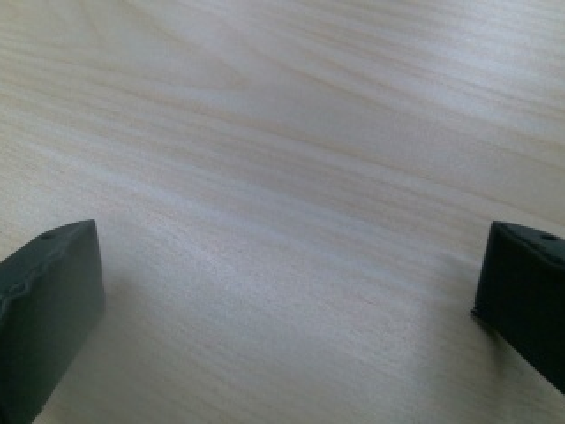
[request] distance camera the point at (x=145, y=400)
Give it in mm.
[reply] 89
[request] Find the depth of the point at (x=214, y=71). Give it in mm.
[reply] 138
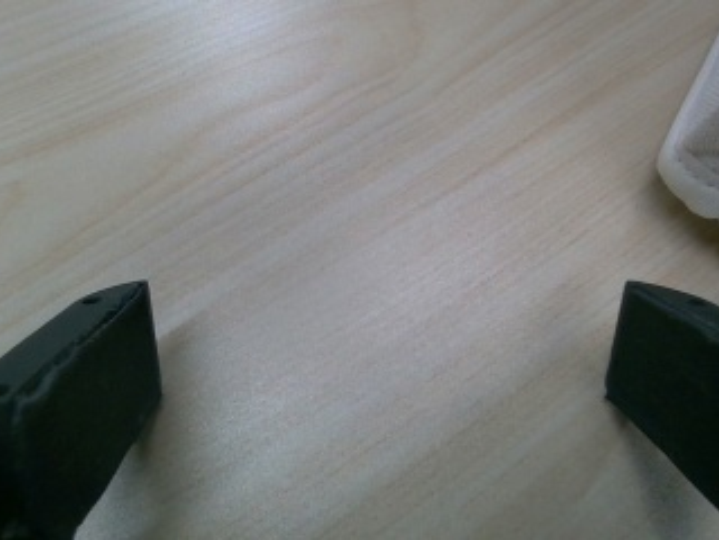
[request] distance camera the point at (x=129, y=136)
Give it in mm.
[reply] 144
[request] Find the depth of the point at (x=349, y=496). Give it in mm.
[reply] 109
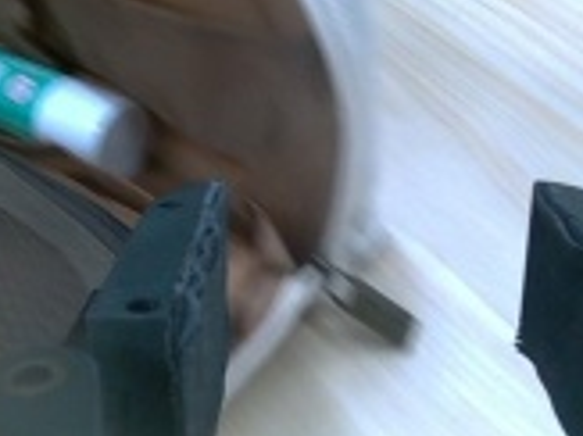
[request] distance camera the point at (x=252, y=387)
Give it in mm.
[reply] 204
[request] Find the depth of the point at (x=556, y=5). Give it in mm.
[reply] 260
